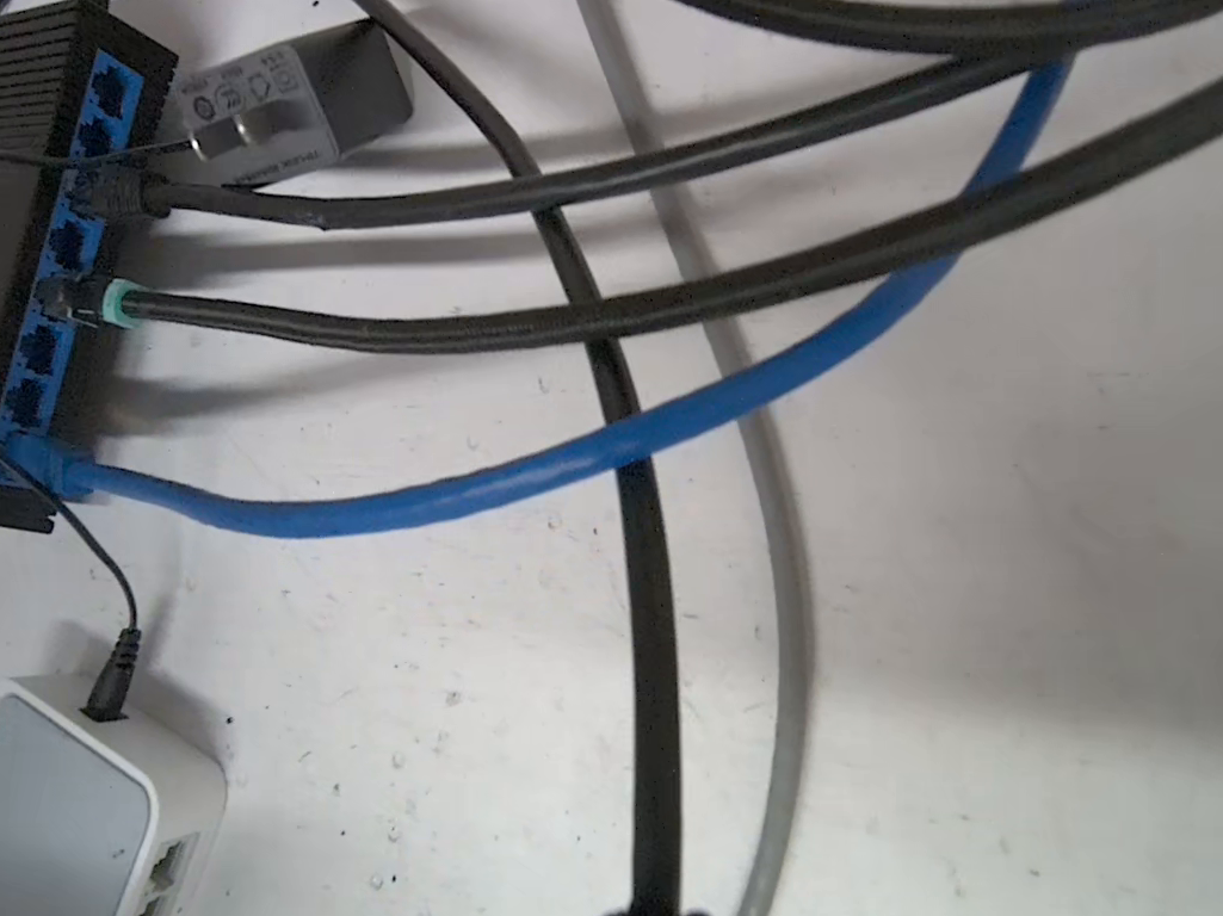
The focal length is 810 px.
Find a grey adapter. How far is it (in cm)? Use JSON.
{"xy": [298, 109], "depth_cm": 20.7}
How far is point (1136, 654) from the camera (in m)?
0.165
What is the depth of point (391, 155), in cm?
23.2
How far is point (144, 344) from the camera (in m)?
0.251
